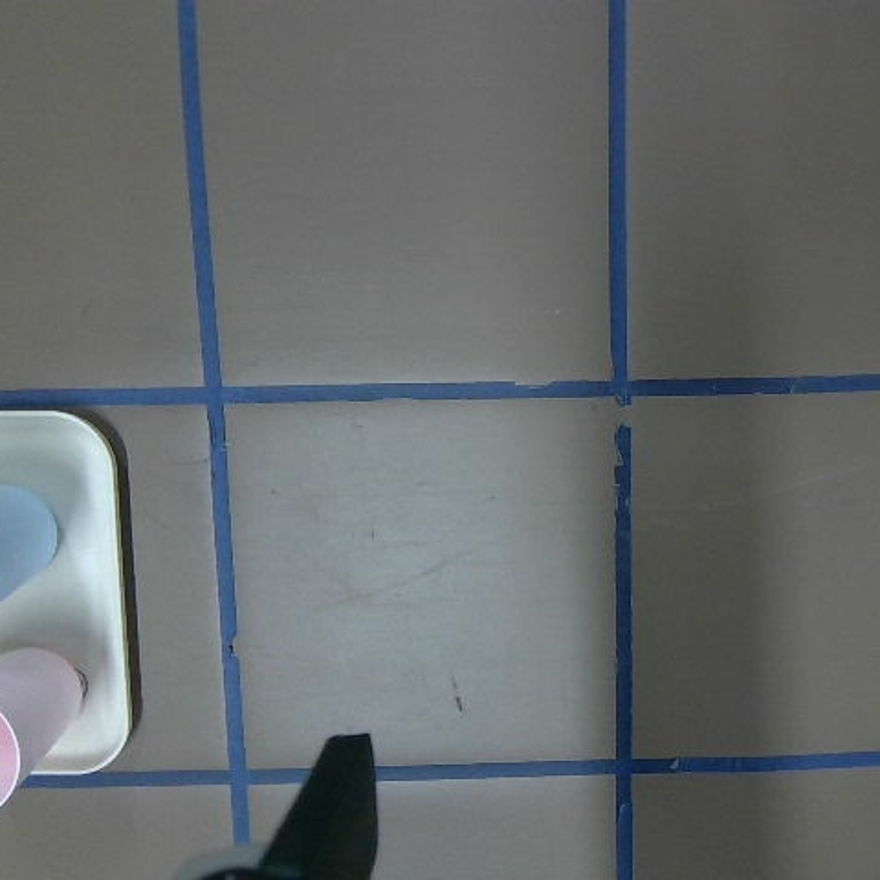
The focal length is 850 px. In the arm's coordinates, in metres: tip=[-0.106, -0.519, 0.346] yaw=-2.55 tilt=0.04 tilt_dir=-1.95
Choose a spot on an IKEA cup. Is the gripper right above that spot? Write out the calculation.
IKEA cup: pixel (28, 692)
Going straight down, the gripper lands at: (568, 487)
Error right in the image: about -0.302 m
Error up in the image: about -0.100 m
Image right, in the arm's axes = (cos(yaw), sin(yaw)) = (cos(-2.55), sin(-2.55)) = (-0.830, -0.558)
Image up, in the arm's axes = (-sin(yaw), cos(yaw)) = (0.558, -0.830)
Move = error right * image right + error up * image up = -0.302 * (-0.830, -0.558) + (-0.100) * (0.558, -0.830) = (0.195, 0.252) m
Target = tip + move = (-0.106, -0.519) + (0.195, 0.252) = (0.089, -0.267) m
Length of the move = sqrt(0.195^2 + 0.252^2) = 0.319 m
Lined up (within 0.02 m)? 0.319 >= 0.02, so no
